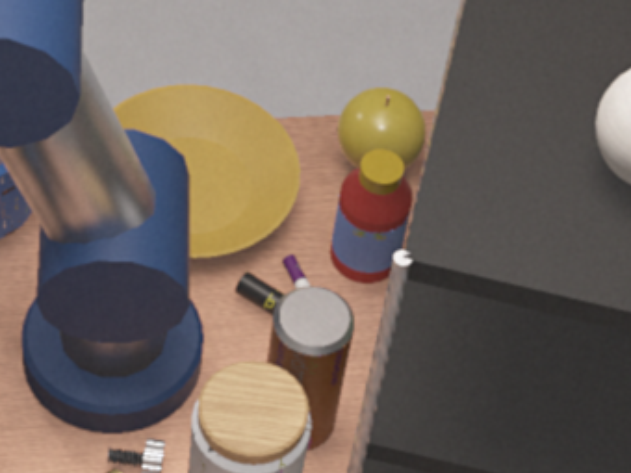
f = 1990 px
Need depth of pixel <90, 358> from the camera.
[A] 583 centimeters [B] 357 centimeters [C] 219 centimeters [D] 134 centimeters
D

Any idea how far pixel <90, 358> is from the can at <314, 351>?
[A] 17 centimeters [B] 24 centimeters
A

between pixel <279, 180> and pixel <62, 28> which is further from camera
[A] pixel <279, 180> [B] pixel <62, 28>
A

What's the range from the camera to the jar at <245, 460>?
[A] 62 centimeters [B] 121 centimeters
B

